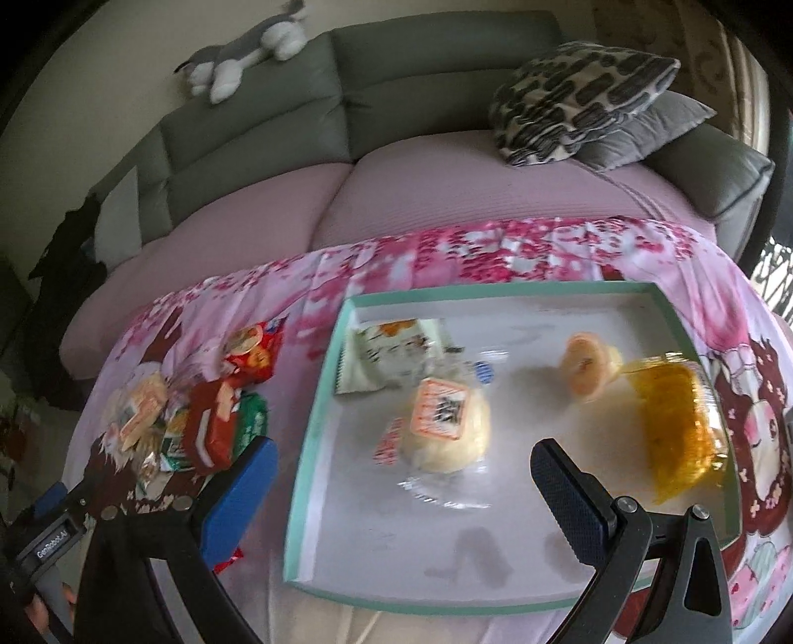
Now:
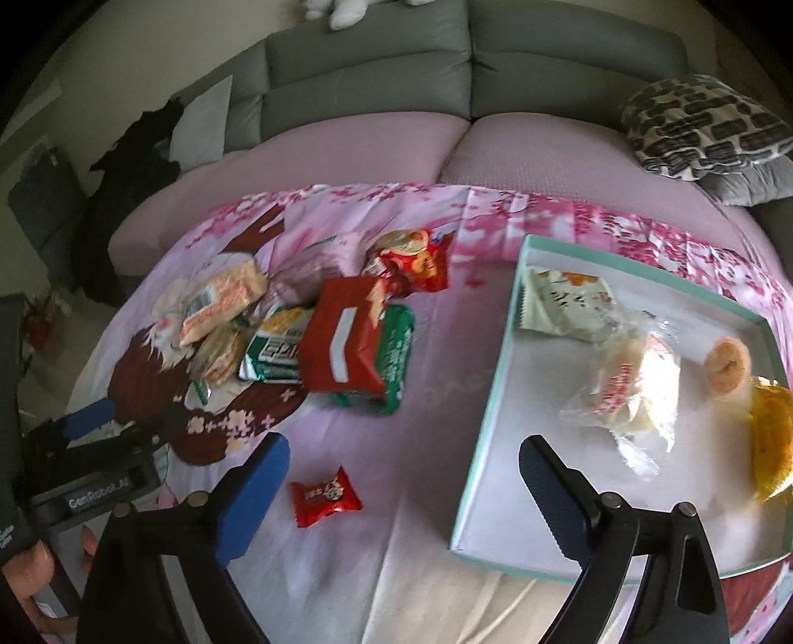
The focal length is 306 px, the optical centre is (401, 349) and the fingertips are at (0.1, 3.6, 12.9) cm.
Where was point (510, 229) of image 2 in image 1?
[351, 288]
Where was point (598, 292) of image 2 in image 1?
[414, 335]
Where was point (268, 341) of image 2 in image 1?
[172, 441]
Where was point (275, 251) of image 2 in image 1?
[176, 356]
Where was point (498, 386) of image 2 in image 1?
[314, 451]
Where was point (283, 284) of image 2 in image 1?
[176, 391]
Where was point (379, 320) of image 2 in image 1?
[231, 413]
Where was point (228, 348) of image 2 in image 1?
[151, 450]
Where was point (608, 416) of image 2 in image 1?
[392, 467]
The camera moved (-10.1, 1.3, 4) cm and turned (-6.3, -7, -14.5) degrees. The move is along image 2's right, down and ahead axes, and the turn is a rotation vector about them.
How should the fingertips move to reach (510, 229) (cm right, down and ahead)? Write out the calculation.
Same point in image 1: (351, 288)
Lens distortion: too large to triangulate
Depth by eye ≈ 27.2 cm
Right of the camera ≈ 10.8 cm
Down from the camera ≈ -11.9 cm
Offset = (right, down, depth) − fingertips = (10.8, -11.9, 27.2) − (0.1, 3.6, 12.9) = (10.7, -15.5, 14.3) cm
Would the fingertips close on that exact spot? no
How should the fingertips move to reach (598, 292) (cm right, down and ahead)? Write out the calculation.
Same point in image 1: (414, 335)
Lens distortion: too large to triangulate
Depth by eye ≈ 18.6 cm
Right of the camera ≈ 14.3 cm
Down from the camera ≈ -4.2 cm
Offset = (right, down, depth) − fingertips = (14.3, -4.2, 18.6) − (0.1, 3.6, 12.9) = (14.2, -7.8, 5.7) cm
Would the fingertips close on that exact spot? no
